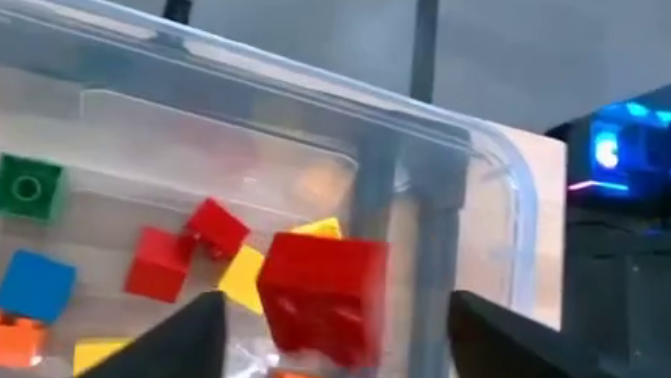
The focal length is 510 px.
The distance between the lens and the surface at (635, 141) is 140.5 centimetres.
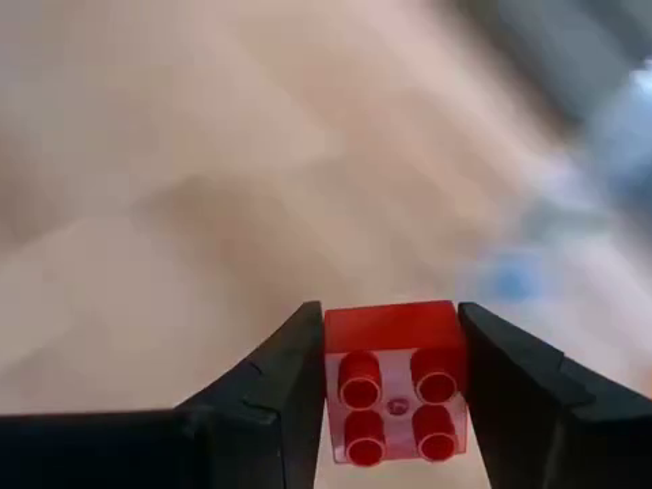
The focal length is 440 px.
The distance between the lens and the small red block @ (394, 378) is 9.2 centimetres.
